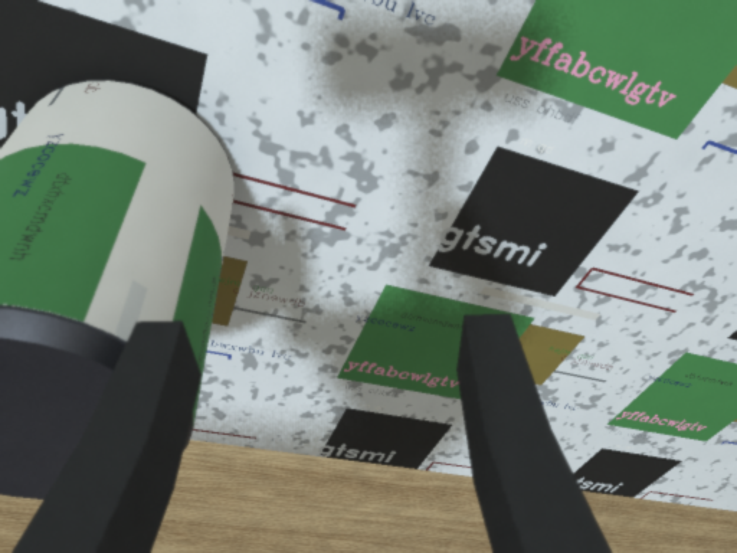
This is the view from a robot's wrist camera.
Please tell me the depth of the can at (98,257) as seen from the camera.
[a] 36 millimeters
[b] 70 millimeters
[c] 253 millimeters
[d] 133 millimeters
[d] 133 millimeters
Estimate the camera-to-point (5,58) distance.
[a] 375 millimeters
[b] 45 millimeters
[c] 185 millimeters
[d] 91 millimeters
[c] 185 millimeters
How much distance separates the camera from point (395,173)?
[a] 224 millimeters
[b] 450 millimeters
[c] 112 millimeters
[a] 224 millimeters
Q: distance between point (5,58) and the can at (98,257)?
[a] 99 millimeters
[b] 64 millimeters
[a] 99 millimeters
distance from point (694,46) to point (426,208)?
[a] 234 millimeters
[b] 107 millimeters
[b] 107 millimeters
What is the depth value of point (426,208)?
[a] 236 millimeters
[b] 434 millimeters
[a] 236 millimeters
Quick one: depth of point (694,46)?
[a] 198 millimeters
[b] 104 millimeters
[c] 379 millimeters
[a] 198 millimeters
